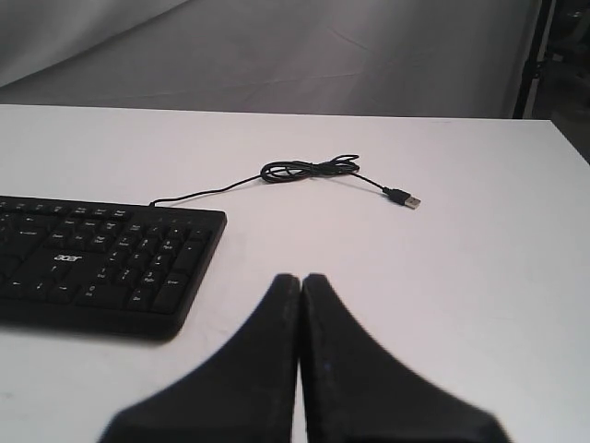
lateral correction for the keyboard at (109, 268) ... Left.
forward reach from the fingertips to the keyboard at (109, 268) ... 22.2 cm.
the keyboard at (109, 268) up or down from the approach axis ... Down.
